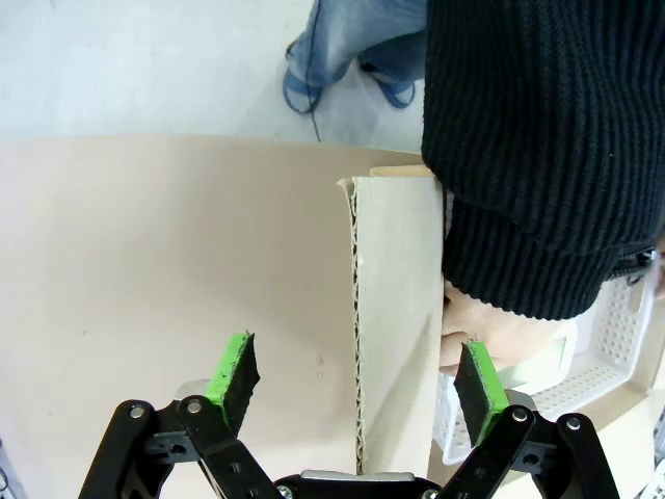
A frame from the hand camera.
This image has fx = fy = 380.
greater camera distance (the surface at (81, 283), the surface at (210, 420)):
the surface at (81, 283)
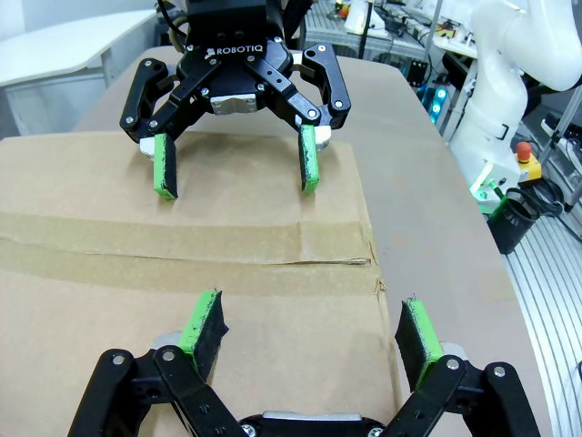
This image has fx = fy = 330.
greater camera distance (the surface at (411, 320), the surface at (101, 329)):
the surface at (101, 329)
